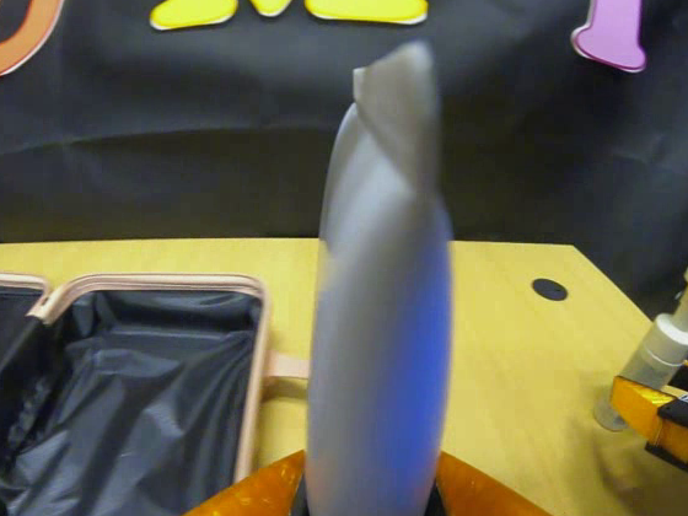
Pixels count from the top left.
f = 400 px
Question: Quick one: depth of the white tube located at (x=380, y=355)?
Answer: 2.8 in

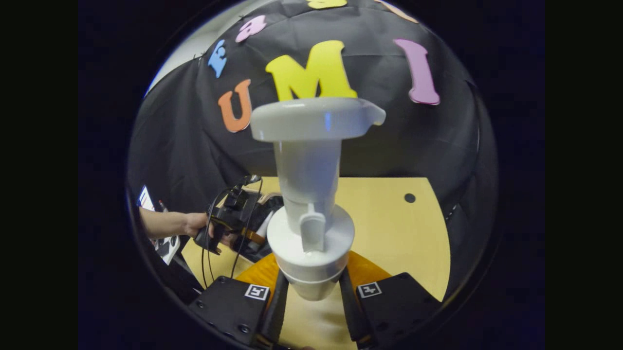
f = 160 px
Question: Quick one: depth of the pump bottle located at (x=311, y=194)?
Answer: 2.4 in

